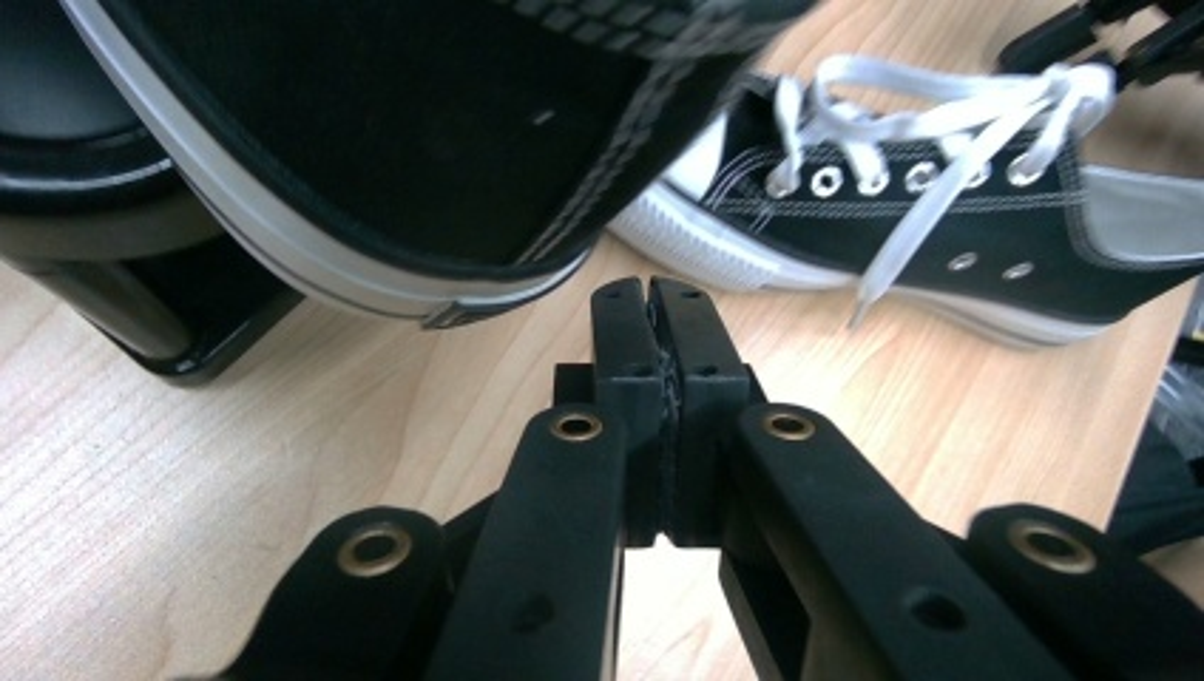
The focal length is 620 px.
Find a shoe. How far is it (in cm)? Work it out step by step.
Location: (938, 205)
Opposite edges: (905, 292), (913, 68)
Apparent size = √((913 - 905)² + (292 - 68)²) = 224 px
Real size ≈ 8.0 cm
Depth = focal length × real size / apparent size = 620 × 8.0 / 224 = 22.1 cm
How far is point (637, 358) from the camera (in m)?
0.09
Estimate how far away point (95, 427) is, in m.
0.18
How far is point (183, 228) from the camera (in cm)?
11.6
